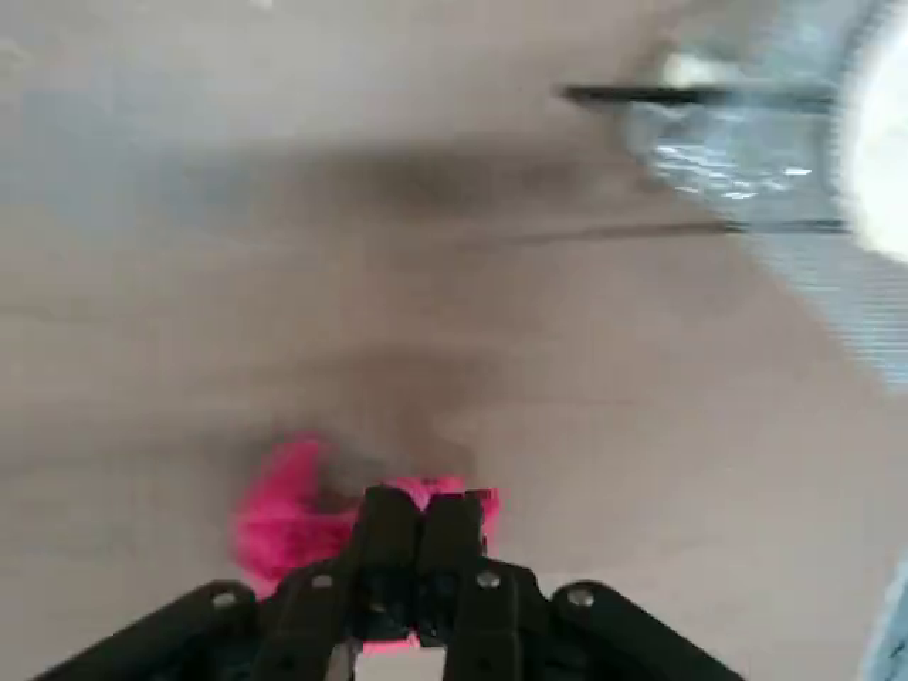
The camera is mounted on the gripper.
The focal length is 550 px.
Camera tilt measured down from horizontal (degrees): 66 deg
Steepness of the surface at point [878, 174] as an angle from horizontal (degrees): 7 deg
